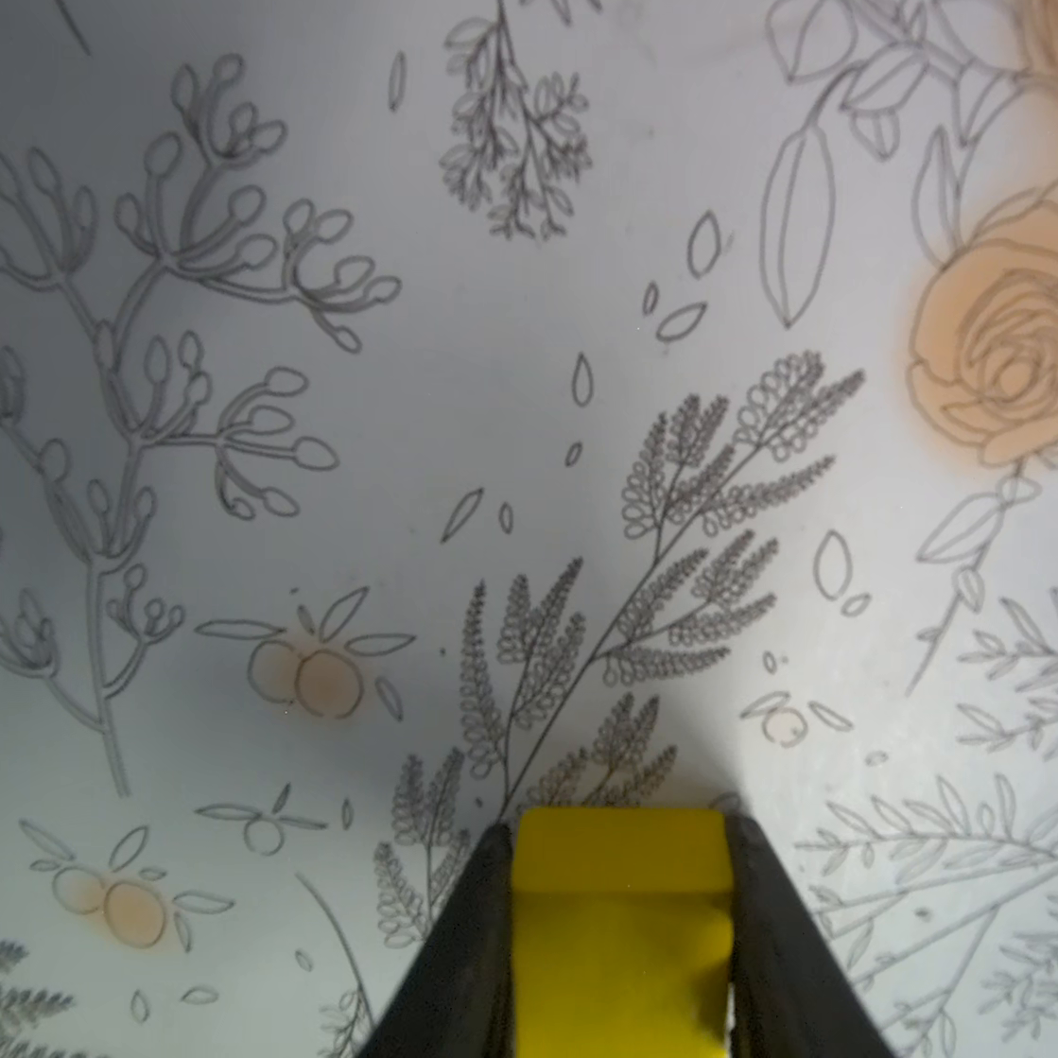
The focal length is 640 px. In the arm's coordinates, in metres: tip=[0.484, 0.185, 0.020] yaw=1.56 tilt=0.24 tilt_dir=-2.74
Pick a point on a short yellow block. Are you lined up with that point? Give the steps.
Short yellow block: at (621, 906)
Going straight down, the gripper lands at: (617, 858)
Error right in the picture ≈ 0.002 m
Error up in the picture ≈ 0.004 m
Picture right, in the arm's axes = (cos(yaw), sin(yaw)) = (cos(1.56), sin(1.56)) = (0.011, 1.000)
Picture up, in the arm's axes = (-sin(yaw), cos(yaw)) = (-1.000, 0.011)
Move = error right × picture right + error up × picture up = 0.002 × (0.011, 1.000) + 0.004 × (-1.000, 0.011) = (-0.004, 0.002) m
Goal = tip + move = (0.484, 0.185) + (-0.004, 0.002) = (0.480, 0.187) m
Length of the move = √((-0.004)² + 0.002²) = 0.004 m
Lined up (within 0.02 m)? 0.004 < 0.02, so yes
